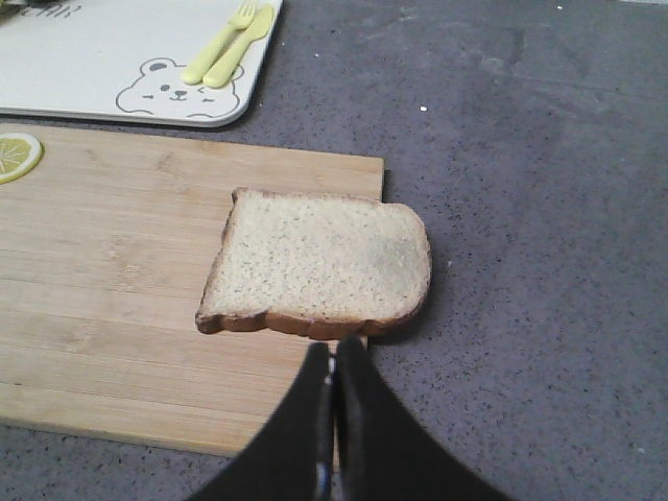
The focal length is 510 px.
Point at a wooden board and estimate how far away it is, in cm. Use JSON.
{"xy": [112, 227], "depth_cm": 36.7}
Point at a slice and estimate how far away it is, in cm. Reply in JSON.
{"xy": [22, 150], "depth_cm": 41.1}
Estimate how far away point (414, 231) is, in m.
0.34
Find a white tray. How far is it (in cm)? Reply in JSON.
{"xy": [102, 60], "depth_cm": 53.0}
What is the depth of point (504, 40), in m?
0.56
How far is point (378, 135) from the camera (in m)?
0.46
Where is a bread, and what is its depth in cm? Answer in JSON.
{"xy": [314, 265], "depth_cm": 32.6}
